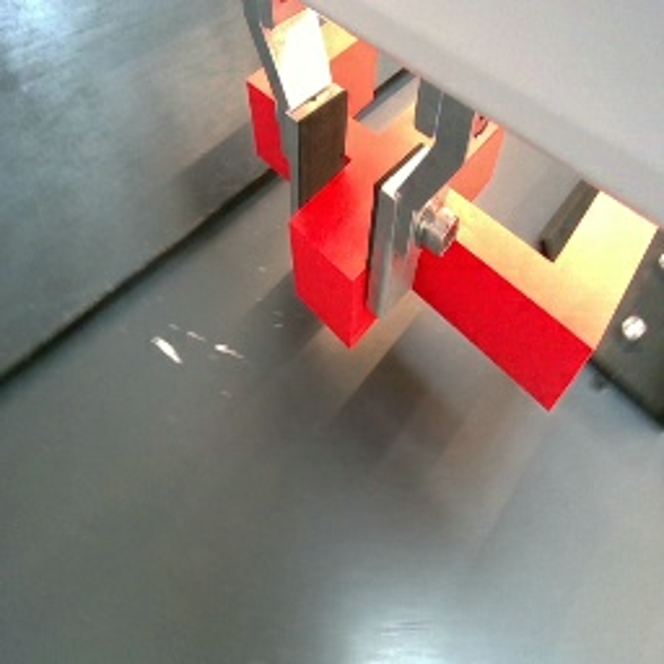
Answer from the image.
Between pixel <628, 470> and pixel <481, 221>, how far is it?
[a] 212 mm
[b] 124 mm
[b]

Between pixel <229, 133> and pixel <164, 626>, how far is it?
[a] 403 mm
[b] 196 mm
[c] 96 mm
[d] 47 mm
[b]

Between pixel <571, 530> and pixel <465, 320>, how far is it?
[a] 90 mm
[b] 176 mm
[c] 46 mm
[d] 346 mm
[a]

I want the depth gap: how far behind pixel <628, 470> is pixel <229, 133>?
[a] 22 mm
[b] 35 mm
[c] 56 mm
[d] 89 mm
[c]

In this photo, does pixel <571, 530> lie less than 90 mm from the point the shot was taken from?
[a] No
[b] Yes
[a]

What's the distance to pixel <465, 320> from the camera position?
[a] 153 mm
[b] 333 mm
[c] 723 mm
[a]

